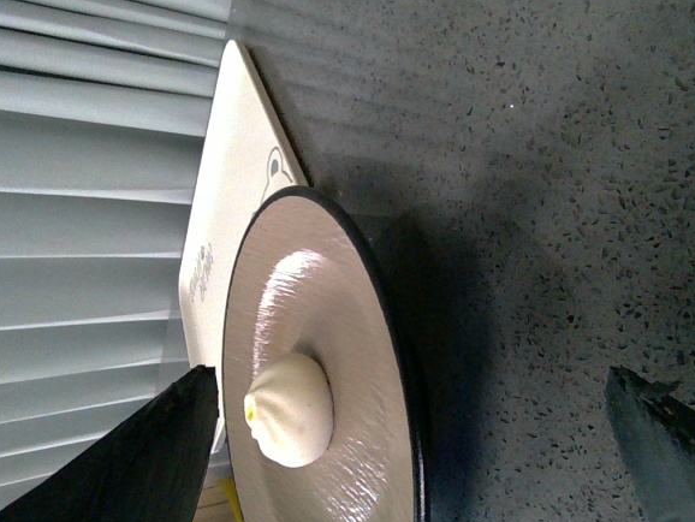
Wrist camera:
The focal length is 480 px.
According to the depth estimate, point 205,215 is 576 mm from the camera.
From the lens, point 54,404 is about 947 mm away.
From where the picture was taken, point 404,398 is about 148 mm away.
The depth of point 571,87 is 150 mm.
